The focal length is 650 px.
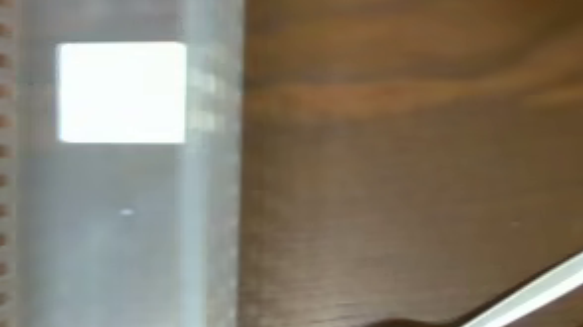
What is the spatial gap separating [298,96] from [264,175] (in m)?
0.039

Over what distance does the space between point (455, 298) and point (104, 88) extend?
18.6 centimetres

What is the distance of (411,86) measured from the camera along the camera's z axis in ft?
0.924

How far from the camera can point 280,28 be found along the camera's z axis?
0.291 m

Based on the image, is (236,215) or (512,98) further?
(236,215)

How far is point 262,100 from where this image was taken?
0.293m

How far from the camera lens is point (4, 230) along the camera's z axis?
0.999 ft

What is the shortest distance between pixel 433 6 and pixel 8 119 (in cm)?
20.1

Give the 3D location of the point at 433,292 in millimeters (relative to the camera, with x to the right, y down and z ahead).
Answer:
(63, 57, 281)

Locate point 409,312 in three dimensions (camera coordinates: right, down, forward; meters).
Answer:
(0.053, 0.067, 0.283)

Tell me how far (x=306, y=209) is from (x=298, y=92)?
5.2 cm

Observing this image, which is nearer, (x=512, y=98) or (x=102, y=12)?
(x=512, y=98)

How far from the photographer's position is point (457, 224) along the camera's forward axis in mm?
279

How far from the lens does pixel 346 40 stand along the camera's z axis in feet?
0.939

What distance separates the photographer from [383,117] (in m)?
0.284

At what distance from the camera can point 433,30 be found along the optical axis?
28.0cm

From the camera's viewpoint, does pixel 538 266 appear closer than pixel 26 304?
Yes

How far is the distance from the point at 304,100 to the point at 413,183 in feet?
0.200

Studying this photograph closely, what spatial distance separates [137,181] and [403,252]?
0.126m

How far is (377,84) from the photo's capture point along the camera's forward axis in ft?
0.932

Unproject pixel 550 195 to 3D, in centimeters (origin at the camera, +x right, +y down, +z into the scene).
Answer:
(11.2, 1.4, 27.2)
